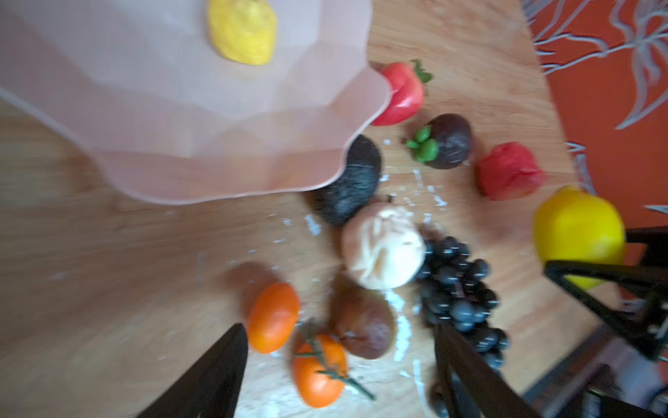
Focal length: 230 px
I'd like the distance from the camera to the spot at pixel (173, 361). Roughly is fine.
155 millimetres
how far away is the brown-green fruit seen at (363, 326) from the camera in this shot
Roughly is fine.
171 millimetres
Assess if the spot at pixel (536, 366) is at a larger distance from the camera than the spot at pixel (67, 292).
yes
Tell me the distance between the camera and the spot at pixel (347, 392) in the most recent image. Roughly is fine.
200 millimetres
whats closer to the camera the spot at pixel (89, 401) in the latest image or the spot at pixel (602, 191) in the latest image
the spot at pixel (89, 401) in the latest image
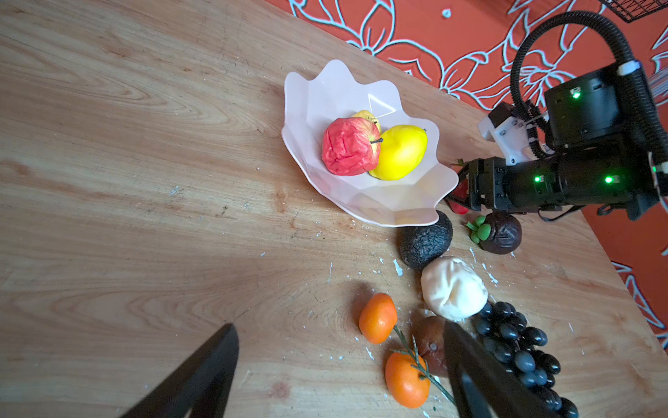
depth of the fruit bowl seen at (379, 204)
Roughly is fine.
308 millimetres
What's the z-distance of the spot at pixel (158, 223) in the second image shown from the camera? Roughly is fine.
213 millimetres
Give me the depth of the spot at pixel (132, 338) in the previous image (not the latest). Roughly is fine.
149 millimetres
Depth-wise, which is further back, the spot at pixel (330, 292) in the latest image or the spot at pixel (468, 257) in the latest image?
the spot at pixel (468, 257) in the latest image
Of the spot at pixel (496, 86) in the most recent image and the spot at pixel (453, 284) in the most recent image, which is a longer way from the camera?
the spot at pixel (496, 86) in the most recent image
